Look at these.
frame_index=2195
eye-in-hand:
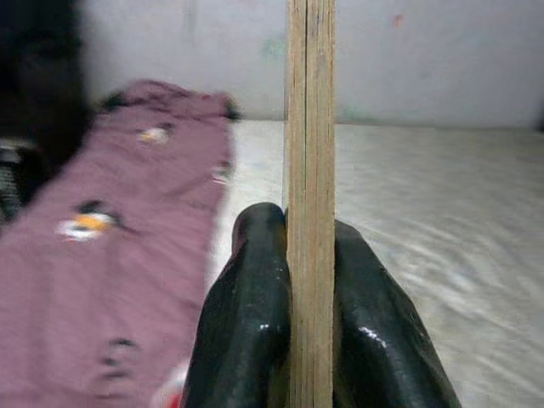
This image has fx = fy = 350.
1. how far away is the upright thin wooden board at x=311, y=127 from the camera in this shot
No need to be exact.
3 inches.
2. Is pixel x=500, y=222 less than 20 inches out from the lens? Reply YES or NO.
NO.
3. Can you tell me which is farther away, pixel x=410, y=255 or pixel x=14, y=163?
Pixel x=14, y=163.
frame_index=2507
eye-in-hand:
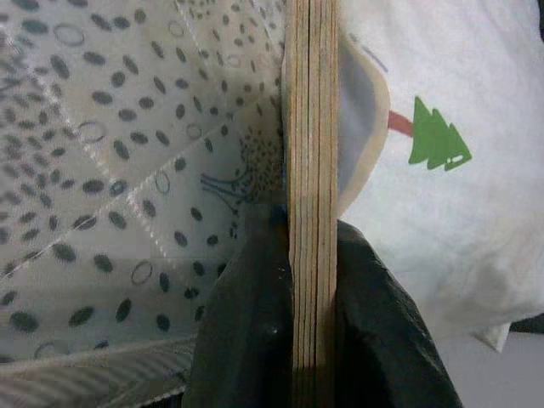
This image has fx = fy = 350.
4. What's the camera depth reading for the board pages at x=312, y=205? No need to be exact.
3 inches.
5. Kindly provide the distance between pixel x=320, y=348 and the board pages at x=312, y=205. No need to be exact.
1 inch.
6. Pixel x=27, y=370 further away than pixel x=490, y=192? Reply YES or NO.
NO.
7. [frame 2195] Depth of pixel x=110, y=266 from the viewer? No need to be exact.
24 inches.
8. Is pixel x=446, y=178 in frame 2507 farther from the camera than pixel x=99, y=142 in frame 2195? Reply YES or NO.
NO.
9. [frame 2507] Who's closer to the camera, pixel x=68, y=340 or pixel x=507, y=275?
Pixel x=68, y=340.
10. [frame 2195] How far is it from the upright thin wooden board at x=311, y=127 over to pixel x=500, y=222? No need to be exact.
37 inches.
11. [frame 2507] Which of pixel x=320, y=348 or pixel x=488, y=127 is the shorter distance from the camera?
Pixel x=320, y=348.
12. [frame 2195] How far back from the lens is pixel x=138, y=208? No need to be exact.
29 inches.
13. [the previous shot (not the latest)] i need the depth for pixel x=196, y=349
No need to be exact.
2 inches.
